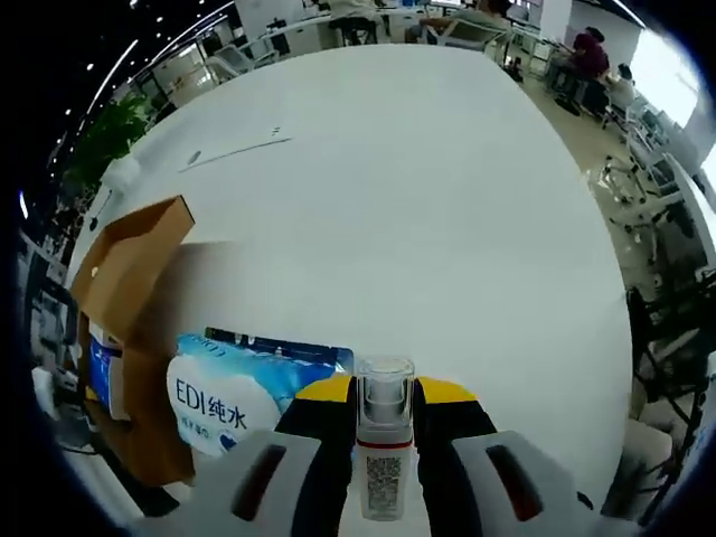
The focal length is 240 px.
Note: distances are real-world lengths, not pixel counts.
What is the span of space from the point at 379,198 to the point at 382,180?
0.027 metres

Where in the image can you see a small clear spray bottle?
[383, 448]

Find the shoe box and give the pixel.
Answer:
(118, 291)

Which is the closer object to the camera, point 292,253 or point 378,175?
point 292,253

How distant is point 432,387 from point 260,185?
0.301 m

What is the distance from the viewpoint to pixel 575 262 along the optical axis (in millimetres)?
195

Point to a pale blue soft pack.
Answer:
(241,386)

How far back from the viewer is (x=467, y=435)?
0.060 metres

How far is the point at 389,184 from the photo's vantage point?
247 mm

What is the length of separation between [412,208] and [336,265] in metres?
0.095

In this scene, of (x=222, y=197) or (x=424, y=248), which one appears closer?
(x=424, y=248)

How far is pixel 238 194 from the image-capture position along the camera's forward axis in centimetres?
26.9

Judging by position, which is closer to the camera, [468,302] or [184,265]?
[468,302]

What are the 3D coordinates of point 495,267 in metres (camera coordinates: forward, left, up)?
(0.202, -0.111, 0.005)

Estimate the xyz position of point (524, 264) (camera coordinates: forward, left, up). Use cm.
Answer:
(20.0, -14.5, 0.9)

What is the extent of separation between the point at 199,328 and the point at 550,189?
45.8 cm

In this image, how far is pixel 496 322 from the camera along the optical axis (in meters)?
0.184

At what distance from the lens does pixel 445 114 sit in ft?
0.977

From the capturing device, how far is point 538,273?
19.6cm

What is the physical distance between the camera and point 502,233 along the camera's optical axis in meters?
0.215

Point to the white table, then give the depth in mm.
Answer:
[448,224], 223 mm
